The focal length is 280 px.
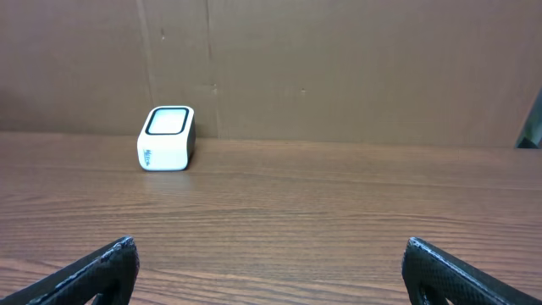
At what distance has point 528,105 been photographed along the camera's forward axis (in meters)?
0.559

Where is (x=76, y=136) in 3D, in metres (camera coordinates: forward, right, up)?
(0.655, -0.461, 0.035)

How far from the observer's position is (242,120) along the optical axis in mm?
632

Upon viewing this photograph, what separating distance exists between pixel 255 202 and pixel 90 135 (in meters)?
0.489

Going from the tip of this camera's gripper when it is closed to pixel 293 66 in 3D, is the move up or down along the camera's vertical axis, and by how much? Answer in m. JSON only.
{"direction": "up", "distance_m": 0.210}

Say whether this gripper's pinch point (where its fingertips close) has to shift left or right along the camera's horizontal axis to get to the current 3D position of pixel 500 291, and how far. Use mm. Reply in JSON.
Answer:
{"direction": "right", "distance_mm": 50}

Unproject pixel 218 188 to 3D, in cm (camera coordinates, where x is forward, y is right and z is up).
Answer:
(46.0, -8.3, -6.2)

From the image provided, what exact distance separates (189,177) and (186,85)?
0.751ft

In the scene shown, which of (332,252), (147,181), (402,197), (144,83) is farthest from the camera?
(144,83)

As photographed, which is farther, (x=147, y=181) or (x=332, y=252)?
(x=147, y=181)

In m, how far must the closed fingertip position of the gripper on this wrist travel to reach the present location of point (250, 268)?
0.239

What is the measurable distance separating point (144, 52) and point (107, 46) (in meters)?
0.081

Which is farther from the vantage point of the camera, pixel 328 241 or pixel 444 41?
pixel 444 41

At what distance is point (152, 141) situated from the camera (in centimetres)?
48.9

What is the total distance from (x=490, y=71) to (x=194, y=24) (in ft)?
1.956

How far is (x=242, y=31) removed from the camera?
54.8 centimetres

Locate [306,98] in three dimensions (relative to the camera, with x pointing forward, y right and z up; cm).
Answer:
(59.6, 8.1, 11.4)

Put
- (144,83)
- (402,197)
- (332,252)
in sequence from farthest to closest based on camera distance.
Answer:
1. (144,83)
2. (402,197)
3. (332,252)

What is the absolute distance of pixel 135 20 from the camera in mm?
558

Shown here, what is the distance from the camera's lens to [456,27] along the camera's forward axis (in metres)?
0.508

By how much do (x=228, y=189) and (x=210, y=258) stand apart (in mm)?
148

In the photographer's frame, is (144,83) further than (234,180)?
Yes

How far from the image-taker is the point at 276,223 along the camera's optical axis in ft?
1.250

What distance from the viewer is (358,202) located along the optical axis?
42.5cm

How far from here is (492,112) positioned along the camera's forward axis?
0.571 metres

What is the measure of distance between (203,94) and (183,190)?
24.9 cm

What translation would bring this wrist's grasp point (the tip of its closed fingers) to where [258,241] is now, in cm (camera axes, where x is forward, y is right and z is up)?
(25.6, -1.2, -8.0)
